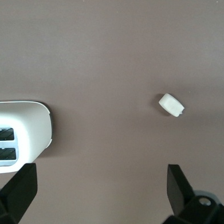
> What width must the gripper clear to close on the bun near <172, 105>?
39 mm
> Actual length of the bun near <172, 105>, please.
65 mm
